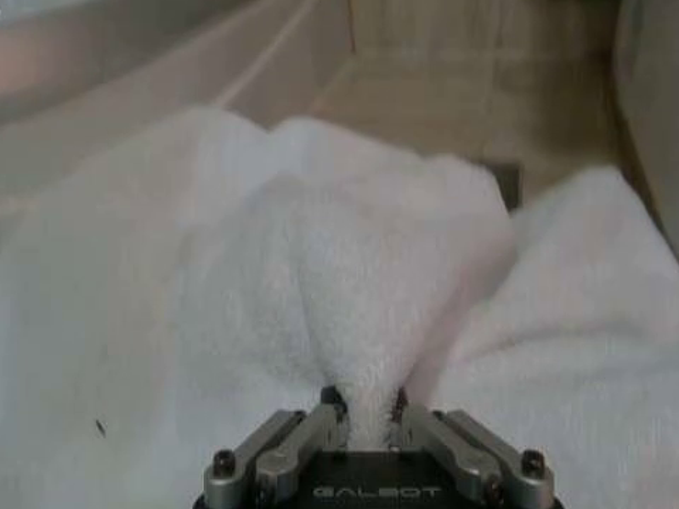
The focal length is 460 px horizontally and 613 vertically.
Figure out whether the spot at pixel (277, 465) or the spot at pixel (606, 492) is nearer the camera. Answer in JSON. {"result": "spot at pixel (277, 465)"}
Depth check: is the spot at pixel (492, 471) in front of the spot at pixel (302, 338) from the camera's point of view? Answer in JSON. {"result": true}
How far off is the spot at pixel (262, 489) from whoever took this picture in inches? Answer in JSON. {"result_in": 5.0}
